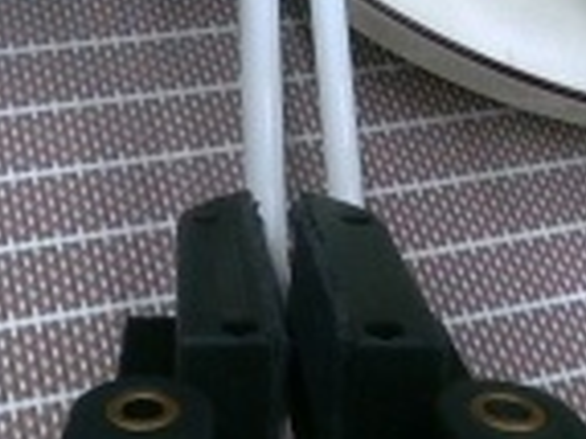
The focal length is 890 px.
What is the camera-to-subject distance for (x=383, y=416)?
0.257 ft

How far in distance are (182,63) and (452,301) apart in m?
0.064

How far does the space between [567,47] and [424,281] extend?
56mm

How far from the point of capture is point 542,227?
0.546 feet

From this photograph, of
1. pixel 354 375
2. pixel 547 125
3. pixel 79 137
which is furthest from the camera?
pixel 547 125

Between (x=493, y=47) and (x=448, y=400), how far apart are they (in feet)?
0.351

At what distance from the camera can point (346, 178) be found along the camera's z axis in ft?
0.406

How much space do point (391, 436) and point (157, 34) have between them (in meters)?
0.106

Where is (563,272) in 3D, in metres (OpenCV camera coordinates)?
(0.047, 0.009, 0.163)

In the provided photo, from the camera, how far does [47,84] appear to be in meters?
0.154

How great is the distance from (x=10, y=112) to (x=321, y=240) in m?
0.077

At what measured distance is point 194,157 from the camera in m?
0.155

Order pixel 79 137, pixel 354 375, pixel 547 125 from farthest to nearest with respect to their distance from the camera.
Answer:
1. pixel 547 125
2. pixel 79 137
3. pixel 354 375

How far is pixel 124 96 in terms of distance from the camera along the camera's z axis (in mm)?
157

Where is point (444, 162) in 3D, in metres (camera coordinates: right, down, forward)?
(0.027, -0.010, 0.168)

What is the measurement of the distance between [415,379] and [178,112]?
9.2 cm

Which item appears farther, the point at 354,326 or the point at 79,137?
the point at 79,137

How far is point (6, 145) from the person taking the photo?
5.76 inches

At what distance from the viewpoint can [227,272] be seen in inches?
3.50

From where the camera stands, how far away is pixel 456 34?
169 millimetres

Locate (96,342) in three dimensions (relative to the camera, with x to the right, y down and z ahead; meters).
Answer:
(-0.031, 0.019, 0.136)
